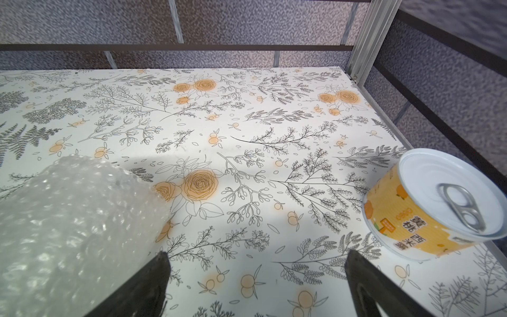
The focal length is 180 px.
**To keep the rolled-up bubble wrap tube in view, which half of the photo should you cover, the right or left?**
right

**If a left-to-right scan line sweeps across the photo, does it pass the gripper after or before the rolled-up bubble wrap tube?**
after

